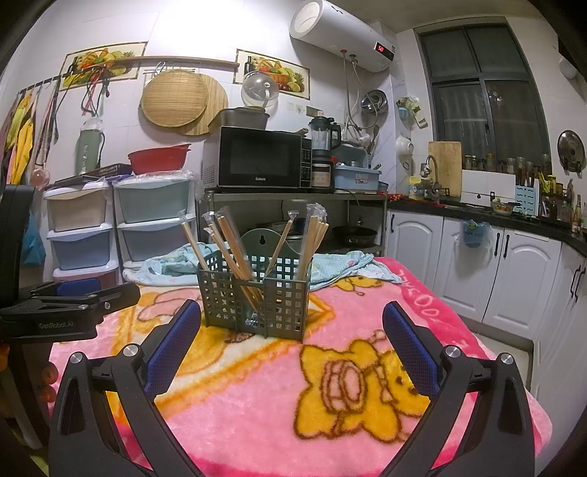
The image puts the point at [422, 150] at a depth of 1.653 metres.
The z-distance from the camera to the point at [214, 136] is 0.887 metres.
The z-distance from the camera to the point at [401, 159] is 1.665 metres.
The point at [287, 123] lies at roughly 1.356 metres from the camera.
